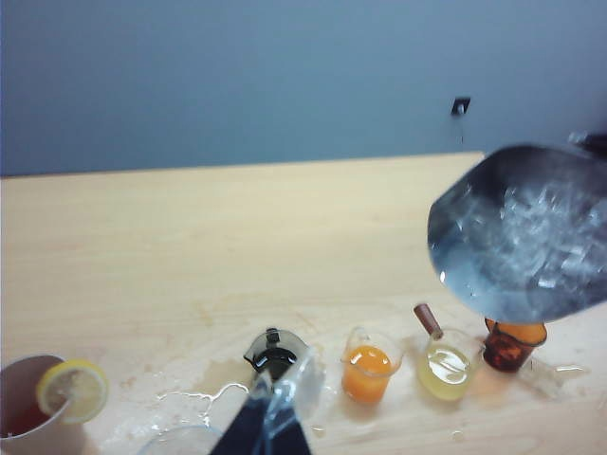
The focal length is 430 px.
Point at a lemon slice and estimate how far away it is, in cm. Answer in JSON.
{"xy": [77, 379], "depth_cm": 35.3}
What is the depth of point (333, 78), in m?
1.885
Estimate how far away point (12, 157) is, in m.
1.687
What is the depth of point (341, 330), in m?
0.549
